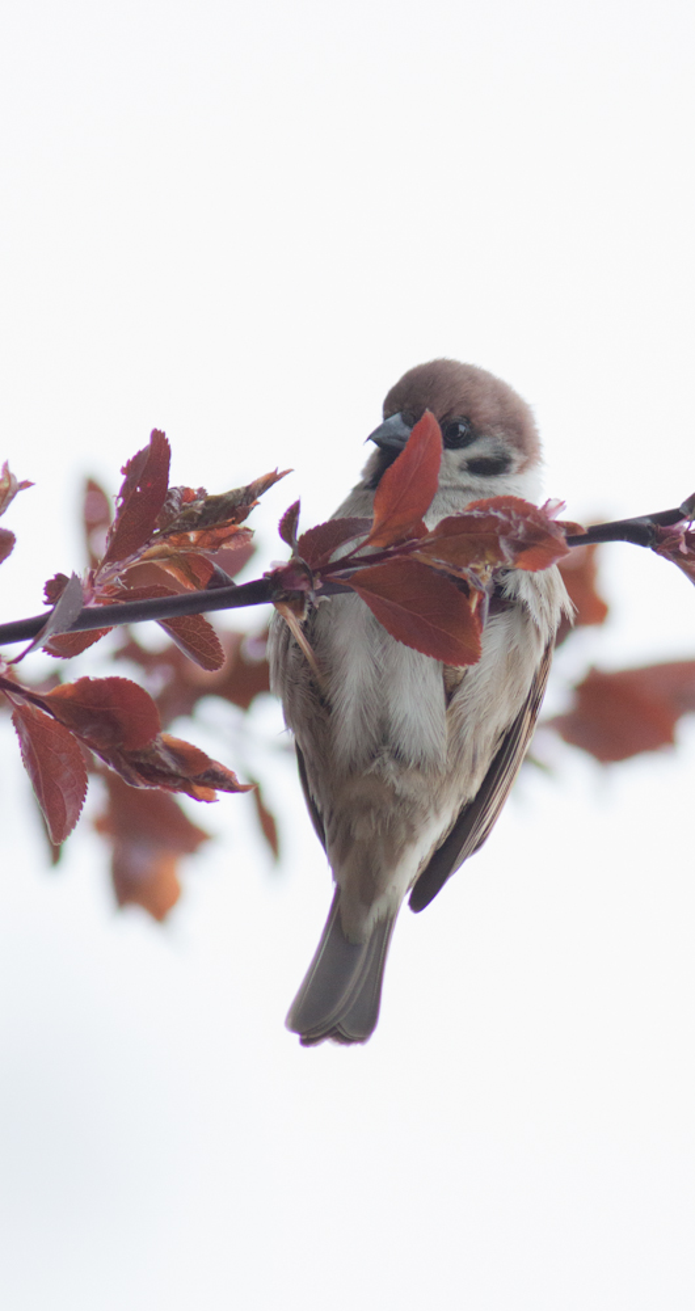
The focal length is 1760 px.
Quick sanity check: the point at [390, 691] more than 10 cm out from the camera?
yes
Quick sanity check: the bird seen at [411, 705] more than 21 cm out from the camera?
yes
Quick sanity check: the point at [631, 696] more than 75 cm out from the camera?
no
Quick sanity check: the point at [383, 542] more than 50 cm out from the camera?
no
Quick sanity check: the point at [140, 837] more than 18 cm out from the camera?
yes
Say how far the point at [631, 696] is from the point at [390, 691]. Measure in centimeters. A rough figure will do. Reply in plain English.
The point at [390, 691] lies at a distance from the point at [631, 696] of about 5 cm.
